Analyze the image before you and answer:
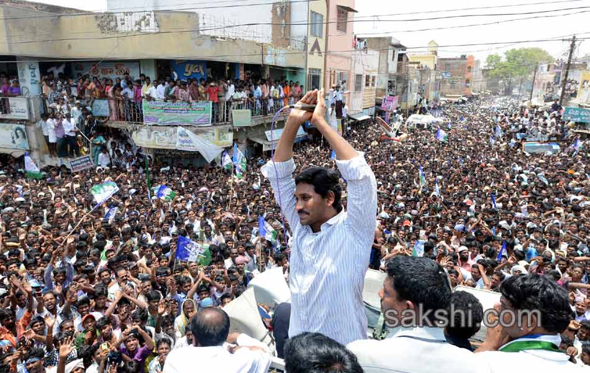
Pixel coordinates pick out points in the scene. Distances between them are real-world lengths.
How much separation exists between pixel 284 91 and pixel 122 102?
711 centimetres

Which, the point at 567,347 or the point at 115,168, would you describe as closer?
the point at 567,347

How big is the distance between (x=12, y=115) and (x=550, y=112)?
3785 centimetres

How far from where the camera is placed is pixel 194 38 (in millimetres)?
13891

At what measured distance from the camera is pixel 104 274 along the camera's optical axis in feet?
17.1

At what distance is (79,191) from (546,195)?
11735 millimetres

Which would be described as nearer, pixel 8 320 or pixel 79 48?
pixel 8 320

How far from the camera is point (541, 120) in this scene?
30.7 meters

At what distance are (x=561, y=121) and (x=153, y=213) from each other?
91.5 feet

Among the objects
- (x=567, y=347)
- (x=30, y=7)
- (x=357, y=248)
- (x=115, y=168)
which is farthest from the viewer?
(x=30, y=7)

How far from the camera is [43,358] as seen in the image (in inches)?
144

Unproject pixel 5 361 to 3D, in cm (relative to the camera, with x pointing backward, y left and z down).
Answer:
(-337, 239, 145)

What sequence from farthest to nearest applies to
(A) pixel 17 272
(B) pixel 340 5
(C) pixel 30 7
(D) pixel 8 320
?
1. (B) pixel 340 5
2. (C) pixel 30 7
3. (A) pixel 17 272
4. (D) pixel 8 320

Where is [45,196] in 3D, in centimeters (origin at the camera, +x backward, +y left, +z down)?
(-948, 581, 24)

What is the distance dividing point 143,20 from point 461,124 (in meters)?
28.0

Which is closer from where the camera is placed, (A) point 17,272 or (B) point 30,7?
(A) point 17,272

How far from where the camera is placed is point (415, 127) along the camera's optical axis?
29.5m

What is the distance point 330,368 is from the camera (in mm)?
1323

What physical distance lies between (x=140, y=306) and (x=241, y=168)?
316 inches

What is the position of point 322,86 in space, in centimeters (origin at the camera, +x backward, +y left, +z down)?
(-2281, -151, -558)

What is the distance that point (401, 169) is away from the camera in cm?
1416

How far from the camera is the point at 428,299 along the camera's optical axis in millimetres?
1542

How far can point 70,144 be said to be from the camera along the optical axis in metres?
14.9
